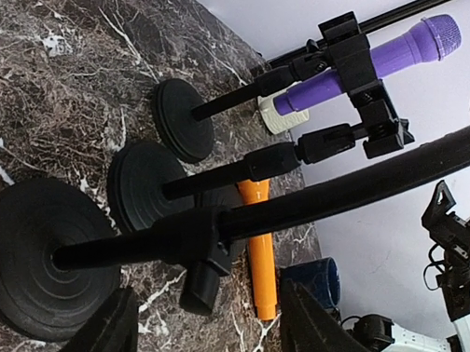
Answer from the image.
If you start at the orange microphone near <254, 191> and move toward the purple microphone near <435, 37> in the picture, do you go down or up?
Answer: Up.
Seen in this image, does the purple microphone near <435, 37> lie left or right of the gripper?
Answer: Right.
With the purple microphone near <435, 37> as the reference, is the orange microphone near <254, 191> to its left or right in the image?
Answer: Left.
